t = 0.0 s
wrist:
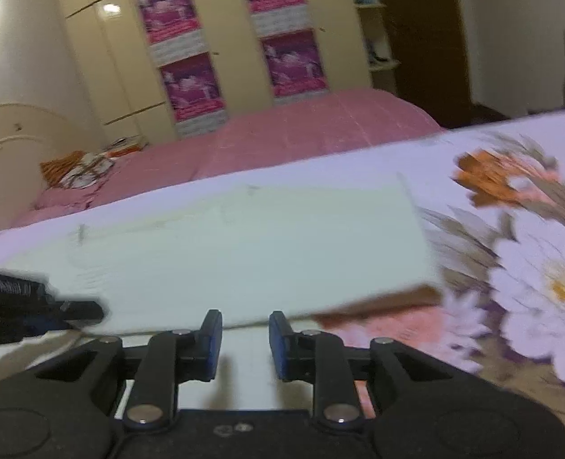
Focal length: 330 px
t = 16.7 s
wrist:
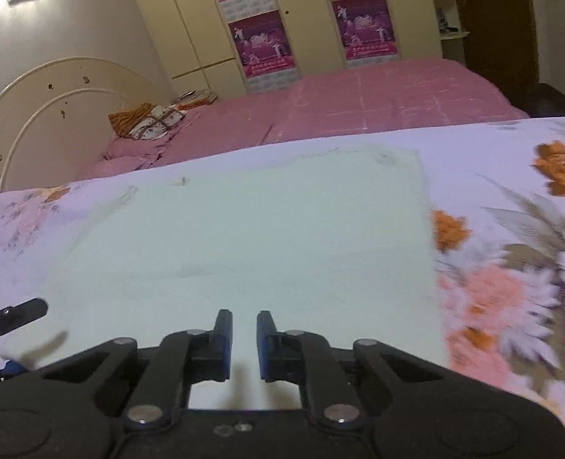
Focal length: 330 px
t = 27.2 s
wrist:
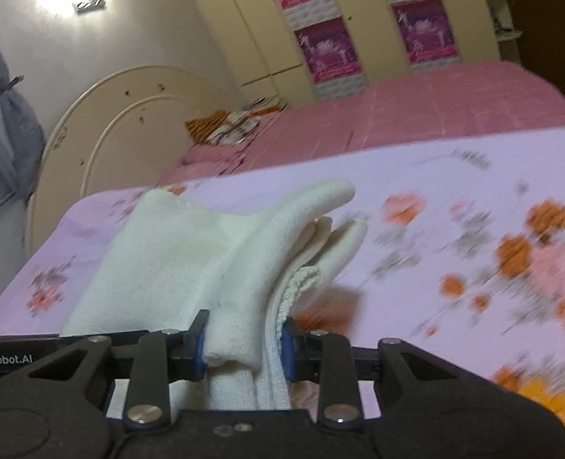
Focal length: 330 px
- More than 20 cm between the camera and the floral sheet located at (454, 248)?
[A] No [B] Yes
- B
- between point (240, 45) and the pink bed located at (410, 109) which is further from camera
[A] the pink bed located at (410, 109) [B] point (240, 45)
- B
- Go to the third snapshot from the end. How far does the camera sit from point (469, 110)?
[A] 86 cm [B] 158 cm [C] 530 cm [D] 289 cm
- D
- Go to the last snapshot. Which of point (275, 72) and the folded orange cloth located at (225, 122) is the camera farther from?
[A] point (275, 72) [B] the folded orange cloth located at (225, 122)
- A
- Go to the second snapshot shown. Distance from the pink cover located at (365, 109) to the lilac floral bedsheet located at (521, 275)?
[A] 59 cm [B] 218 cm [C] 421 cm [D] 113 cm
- D
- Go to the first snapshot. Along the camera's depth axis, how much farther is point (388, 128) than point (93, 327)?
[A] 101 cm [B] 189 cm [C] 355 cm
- A
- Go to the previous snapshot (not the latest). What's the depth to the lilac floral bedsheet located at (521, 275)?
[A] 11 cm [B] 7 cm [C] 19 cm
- C
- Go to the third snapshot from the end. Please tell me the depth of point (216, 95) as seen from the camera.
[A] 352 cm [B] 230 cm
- B
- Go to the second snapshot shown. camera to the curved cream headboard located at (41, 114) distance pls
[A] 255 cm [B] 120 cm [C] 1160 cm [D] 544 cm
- B
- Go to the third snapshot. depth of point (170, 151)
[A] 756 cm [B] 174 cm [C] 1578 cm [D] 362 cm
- B
